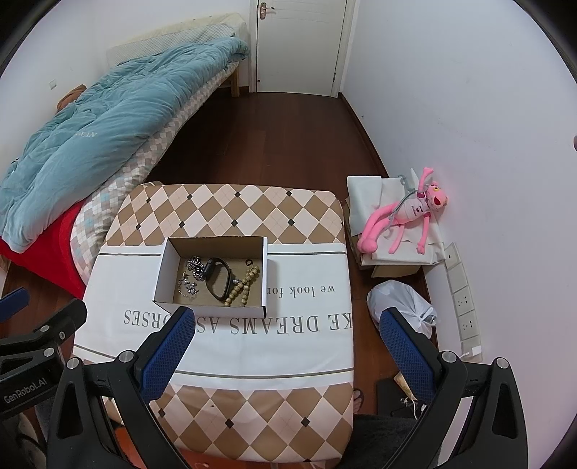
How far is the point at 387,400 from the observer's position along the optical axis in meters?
0.625

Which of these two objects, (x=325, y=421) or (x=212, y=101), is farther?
(x=212, y=101)

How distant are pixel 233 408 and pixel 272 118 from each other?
1.840 metres

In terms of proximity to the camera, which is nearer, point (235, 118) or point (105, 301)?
point (105, 301)

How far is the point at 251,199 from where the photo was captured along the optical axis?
50.5 centimetres

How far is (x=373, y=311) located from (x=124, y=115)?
3.623ft

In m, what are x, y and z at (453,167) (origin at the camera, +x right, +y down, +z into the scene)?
(0.619, -0.290, 0.616)

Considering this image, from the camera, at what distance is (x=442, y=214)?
713 mm

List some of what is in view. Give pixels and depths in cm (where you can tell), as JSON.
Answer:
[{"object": "blue duvet", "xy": [108, 122]}, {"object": "pink plush toy", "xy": [407, 216], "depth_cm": 77.8}, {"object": "silver chain", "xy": [195, 270]}, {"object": "table", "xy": [230, 205], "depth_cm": 49.1}, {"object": "beige bead string", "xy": [242, 284]}, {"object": "small black ring", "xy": [248, 261]}]

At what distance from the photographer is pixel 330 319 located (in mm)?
371

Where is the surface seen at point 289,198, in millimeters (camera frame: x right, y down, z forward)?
(6, -109, 512)

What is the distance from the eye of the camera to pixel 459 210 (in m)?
0.608

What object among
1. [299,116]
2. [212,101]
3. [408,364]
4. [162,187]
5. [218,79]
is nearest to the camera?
[408,364]

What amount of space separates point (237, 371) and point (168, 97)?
92.3cm

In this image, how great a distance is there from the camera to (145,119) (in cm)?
53.9

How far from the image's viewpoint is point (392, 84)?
94.4 cm

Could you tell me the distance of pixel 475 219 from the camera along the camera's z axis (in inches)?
20.86

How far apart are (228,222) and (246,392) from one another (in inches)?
13.36
